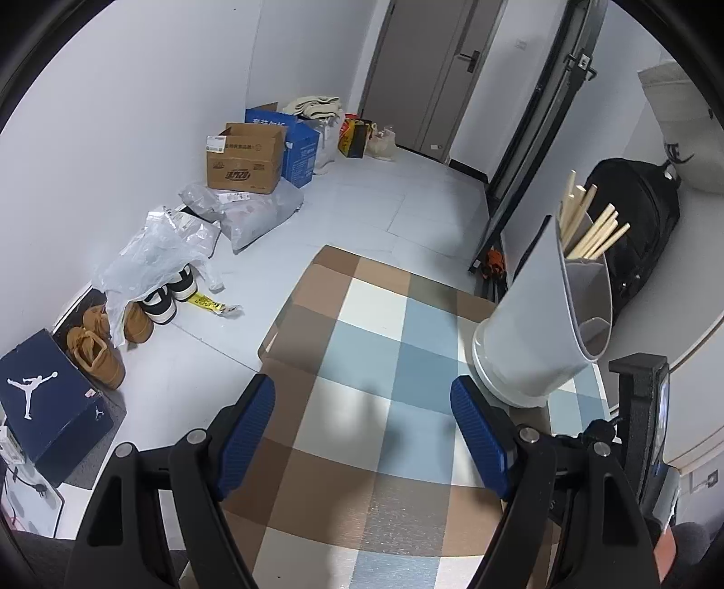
**Question:** What is the distance between the camera and the brown cardboard box? Tell me briefly.
**Answer:** Roughly 78.8 cm from the viewpoint.

**Question:** What distance separates the surface at x=140, y=282 from the camera? Tell me briefly.
**Answer:** It's about 52.2 cm away.

